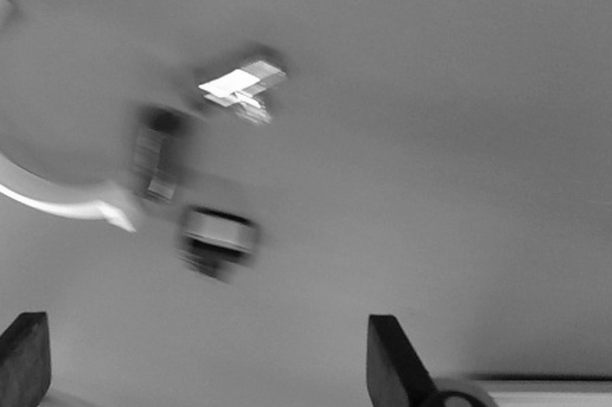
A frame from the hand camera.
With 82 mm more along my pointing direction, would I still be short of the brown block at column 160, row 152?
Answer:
Yes
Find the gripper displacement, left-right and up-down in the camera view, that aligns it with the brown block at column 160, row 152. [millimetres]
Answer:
44 mm to the left and 38 mm up
